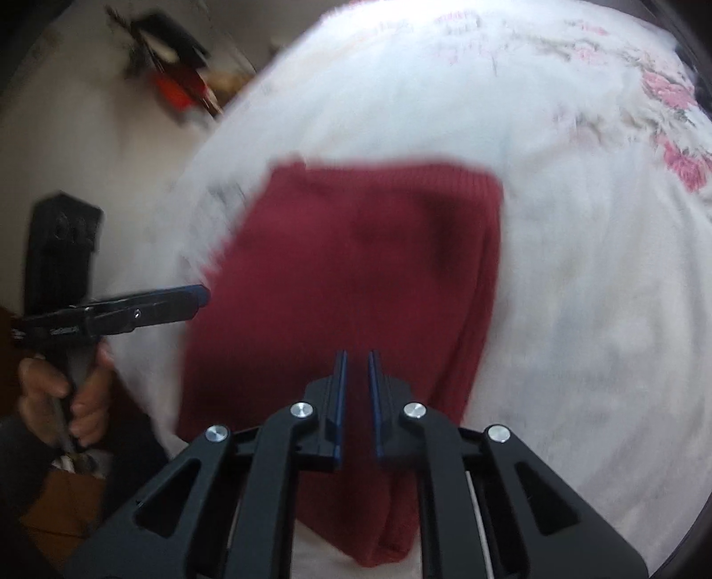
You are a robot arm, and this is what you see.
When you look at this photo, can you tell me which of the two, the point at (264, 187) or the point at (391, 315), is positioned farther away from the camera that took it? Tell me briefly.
Looks like the point at (264, 187).
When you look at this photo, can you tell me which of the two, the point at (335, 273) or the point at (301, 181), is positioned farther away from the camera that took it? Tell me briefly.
Looks like the point at (301, 181).
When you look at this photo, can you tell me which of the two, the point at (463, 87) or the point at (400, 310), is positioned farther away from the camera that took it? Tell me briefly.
Looks like the point at (463, 87).
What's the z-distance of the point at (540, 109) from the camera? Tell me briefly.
About 21.4 centimetres.
